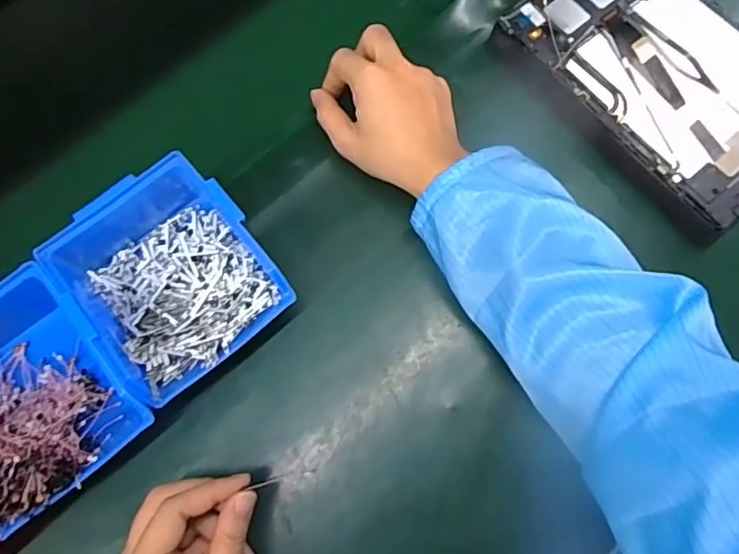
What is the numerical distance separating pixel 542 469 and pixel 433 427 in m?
0.08

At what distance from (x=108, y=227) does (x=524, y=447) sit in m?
0.35

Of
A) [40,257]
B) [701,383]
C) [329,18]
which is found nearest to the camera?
[701,383]

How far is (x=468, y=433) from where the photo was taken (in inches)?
15.94

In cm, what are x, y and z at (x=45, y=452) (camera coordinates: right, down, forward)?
(-21.3, 11.5, 36.8)

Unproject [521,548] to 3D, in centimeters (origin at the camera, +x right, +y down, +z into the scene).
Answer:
(10.4, 18.6, 38.3)

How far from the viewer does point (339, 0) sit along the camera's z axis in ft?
1.73

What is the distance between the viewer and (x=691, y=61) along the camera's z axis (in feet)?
1.46

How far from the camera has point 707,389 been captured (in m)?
0.32

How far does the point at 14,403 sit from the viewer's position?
1.300 ft

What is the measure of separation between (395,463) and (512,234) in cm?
18.2

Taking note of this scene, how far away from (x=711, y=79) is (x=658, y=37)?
0.05m

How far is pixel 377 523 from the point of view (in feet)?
1.29

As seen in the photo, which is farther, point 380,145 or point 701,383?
point 380,145

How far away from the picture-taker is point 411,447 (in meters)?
0.41

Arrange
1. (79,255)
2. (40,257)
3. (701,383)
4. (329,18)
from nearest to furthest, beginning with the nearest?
(701,383), (40,257), (79,255), (329,18)

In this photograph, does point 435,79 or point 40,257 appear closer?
point 40,257

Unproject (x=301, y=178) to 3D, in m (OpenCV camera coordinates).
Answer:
(-0.055, -0.079, 0.454)

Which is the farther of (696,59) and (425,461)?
(696,59)

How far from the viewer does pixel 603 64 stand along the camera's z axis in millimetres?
445

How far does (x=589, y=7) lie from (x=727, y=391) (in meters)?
0.32

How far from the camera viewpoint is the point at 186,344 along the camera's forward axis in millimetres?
394

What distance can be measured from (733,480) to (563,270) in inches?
5.70
